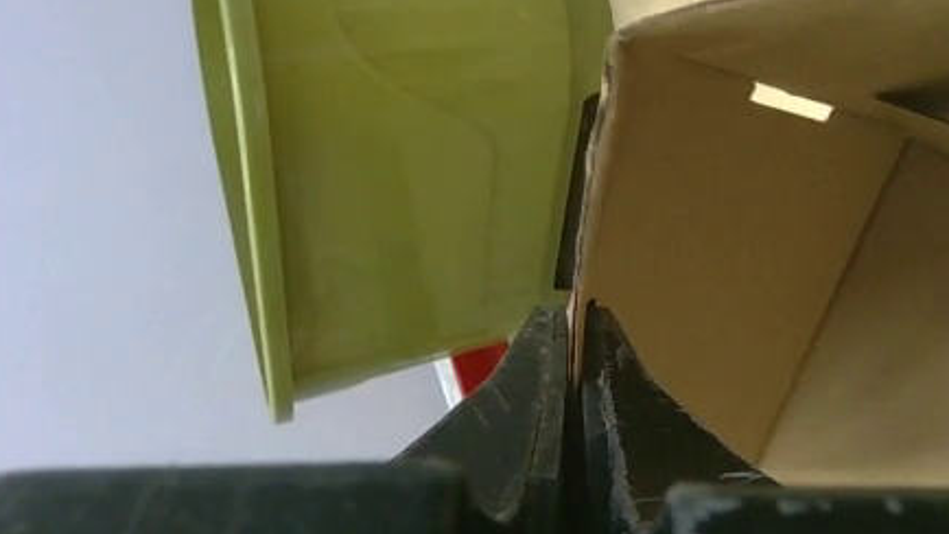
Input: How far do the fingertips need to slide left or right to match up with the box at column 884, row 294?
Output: right 80 mm
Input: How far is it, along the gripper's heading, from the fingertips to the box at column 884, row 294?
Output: 47 mm
